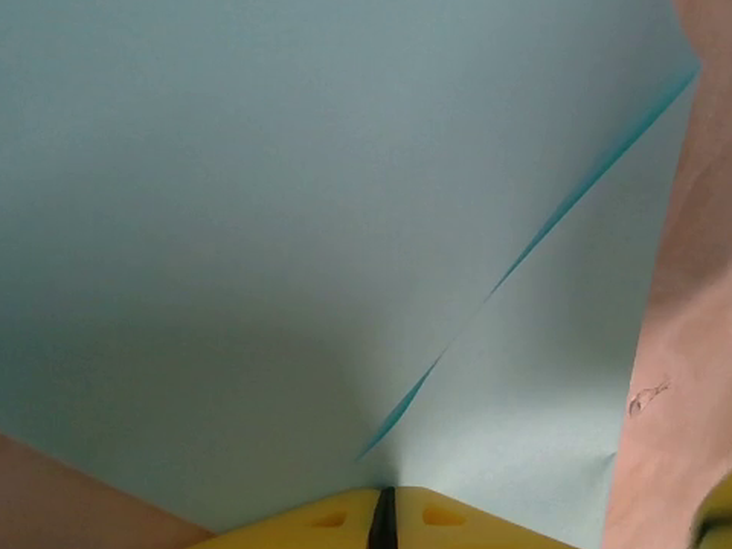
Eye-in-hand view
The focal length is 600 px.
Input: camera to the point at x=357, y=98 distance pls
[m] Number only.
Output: 0.068
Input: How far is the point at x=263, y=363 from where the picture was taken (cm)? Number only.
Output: 7.3
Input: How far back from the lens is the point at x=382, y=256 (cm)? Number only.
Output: 7.7
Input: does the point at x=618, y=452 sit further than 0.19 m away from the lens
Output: no
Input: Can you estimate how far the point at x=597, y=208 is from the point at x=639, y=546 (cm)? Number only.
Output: 10.5
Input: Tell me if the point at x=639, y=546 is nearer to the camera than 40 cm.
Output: yes
